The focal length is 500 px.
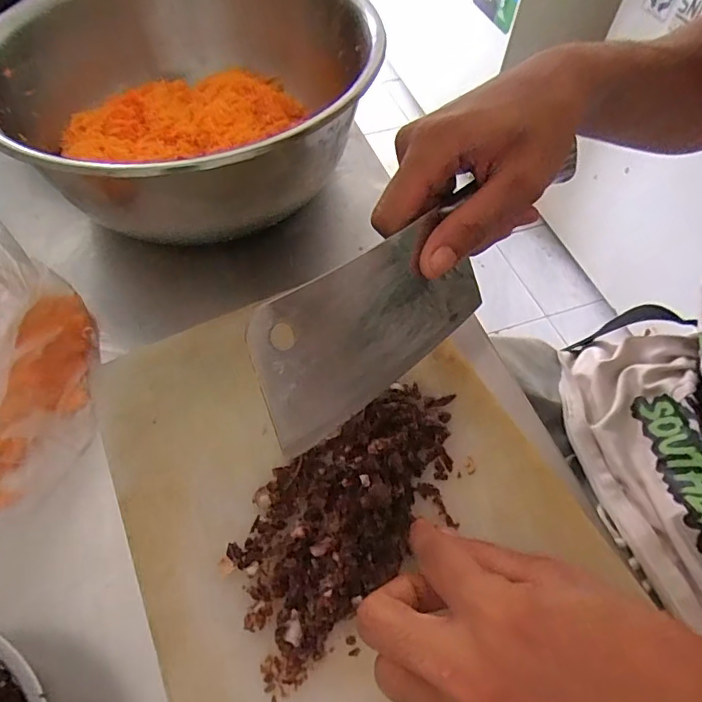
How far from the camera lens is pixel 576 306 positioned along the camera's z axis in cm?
134.0

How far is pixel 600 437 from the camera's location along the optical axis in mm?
394

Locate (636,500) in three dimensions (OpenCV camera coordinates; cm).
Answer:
(19.5, 10.1, 36.0)

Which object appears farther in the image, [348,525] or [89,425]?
[89,425]

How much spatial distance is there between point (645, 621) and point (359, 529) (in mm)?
126

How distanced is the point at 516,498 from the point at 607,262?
1.062 m

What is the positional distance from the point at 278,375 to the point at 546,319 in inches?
49.15

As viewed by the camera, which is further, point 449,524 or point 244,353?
point 244,353

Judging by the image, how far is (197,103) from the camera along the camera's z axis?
43.0cm

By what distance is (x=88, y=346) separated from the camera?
33.9 centimetres

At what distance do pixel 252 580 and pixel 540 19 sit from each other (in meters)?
1.381

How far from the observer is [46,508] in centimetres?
29.5

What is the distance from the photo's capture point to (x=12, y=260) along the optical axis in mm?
314

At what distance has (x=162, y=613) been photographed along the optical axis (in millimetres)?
255

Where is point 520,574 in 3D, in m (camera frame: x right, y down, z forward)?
(0.072, 0.095, 0.224)

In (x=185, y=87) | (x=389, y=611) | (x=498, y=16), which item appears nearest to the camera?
(x=389, y=611)

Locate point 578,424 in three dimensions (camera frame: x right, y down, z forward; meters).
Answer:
(0.179, 0.057, 0.411)

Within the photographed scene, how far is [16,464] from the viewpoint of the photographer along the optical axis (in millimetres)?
291

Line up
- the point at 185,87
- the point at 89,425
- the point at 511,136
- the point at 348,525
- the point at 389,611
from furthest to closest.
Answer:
the point at 185,87, the point at 89,425, the point at 348,525, the point at 511,136, the point at 389,611

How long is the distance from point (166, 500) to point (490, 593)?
18.1cm

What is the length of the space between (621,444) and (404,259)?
0.247 m

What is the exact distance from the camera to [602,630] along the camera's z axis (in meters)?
0.183
